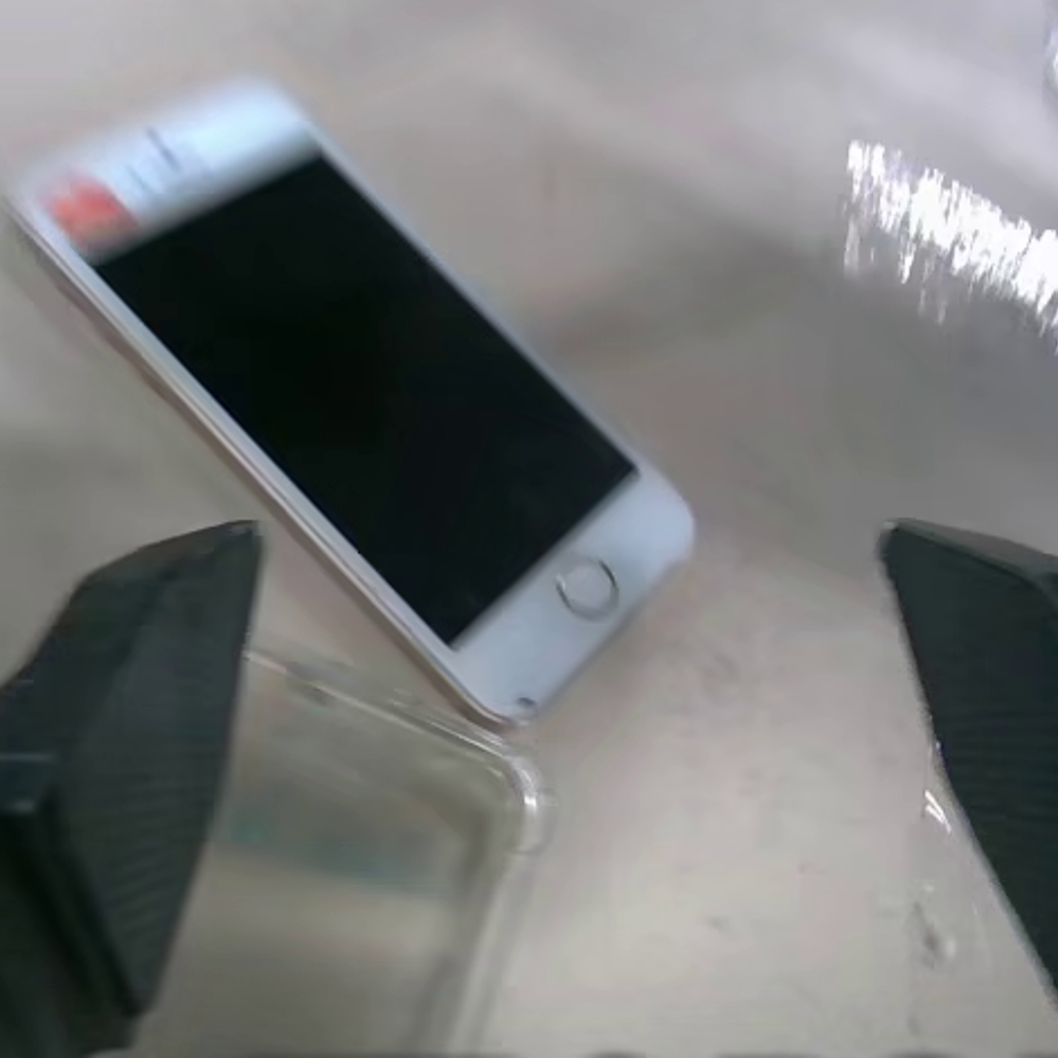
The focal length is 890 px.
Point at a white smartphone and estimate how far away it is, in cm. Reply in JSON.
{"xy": [525, 473], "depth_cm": 14.8}
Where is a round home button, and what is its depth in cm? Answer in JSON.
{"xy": [584, 586], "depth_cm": 14.3}
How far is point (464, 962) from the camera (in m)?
0.115
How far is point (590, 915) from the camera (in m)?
0.123
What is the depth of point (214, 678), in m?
0.085
